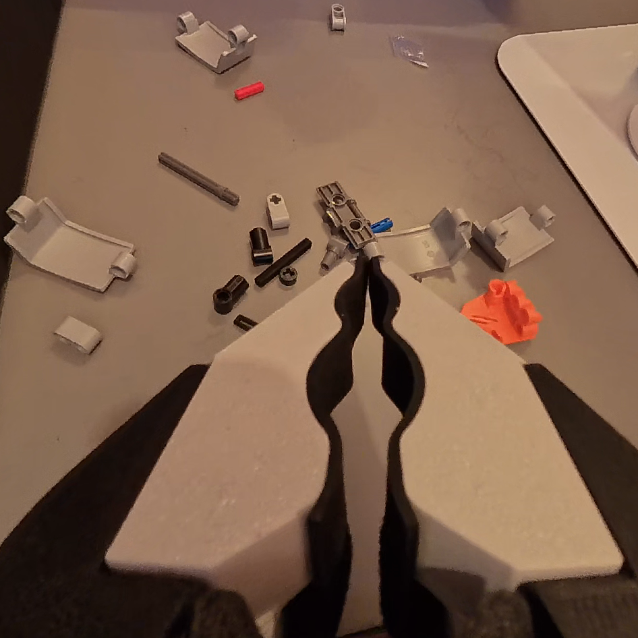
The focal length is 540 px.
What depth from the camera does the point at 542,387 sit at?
0.286 ft

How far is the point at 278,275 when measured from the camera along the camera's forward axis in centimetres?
23.2

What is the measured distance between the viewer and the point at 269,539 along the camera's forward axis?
67mm

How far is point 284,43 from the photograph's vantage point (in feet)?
1.014

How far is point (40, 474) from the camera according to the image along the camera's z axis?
0.189 metres

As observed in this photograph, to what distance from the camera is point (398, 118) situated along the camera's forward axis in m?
0.288

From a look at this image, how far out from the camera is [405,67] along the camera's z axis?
0.308 m
